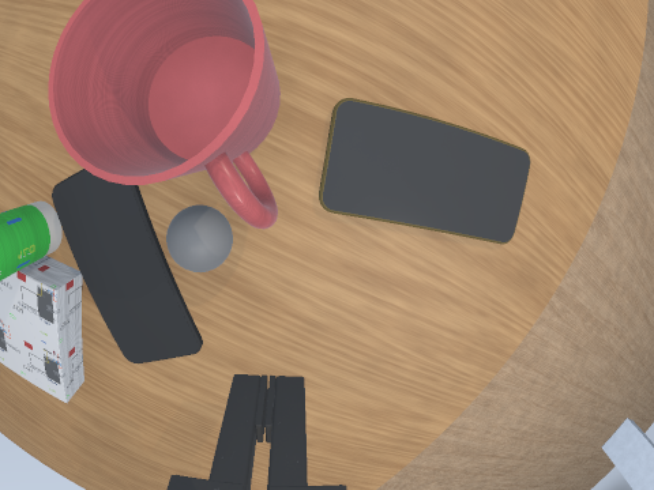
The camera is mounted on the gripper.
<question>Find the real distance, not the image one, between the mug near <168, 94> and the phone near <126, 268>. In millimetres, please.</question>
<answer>121 mm</answer>
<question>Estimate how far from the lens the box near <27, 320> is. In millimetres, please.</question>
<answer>165 mm</answer>
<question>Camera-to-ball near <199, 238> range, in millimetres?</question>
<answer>159 mm</answer>
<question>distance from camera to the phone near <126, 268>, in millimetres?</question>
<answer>190 mm</answer>
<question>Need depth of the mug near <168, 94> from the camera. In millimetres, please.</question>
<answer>165 mm</answer>
